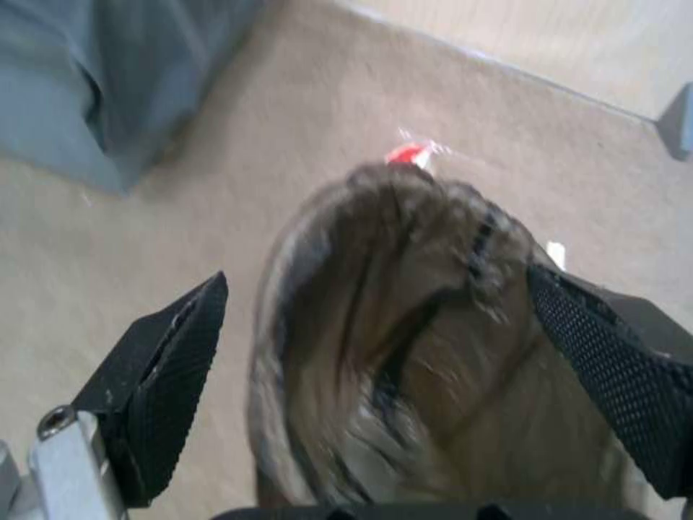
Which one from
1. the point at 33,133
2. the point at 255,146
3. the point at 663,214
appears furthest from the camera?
the point at 663,214

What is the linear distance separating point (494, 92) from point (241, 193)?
749 millimetres

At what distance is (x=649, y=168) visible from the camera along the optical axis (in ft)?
3.06

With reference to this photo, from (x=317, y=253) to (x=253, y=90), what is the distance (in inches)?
23.57

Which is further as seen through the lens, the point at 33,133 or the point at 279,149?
the point at 279,149

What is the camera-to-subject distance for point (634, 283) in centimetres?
67.8

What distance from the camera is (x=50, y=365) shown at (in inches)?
15.55

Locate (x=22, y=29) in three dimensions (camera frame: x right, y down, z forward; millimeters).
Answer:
(-325, -179, 354)

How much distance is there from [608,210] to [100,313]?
976mm

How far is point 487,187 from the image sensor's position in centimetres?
74.5

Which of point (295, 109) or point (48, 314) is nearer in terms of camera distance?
point (48, 314)

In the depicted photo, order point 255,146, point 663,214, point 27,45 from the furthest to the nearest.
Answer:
point 663,214, point 255,146, point 27,45

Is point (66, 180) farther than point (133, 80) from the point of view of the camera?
Yes

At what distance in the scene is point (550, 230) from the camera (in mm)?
713

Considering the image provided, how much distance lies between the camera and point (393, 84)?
0.88m

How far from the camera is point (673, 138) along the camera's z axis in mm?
987

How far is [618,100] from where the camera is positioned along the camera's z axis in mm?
1062

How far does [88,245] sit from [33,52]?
0.603 feet

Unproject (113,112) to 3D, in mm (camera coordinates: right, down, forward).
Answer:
(-256, -127, 388)

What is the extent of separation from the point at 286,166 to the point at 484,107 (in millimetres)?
568

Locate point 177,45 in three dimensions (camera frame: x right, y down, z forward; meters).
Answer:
(-0.208, -0.206, 0.438)

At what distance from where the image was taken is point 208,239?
1.757 ft

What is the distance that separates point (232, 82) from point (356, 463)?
0.62 meters
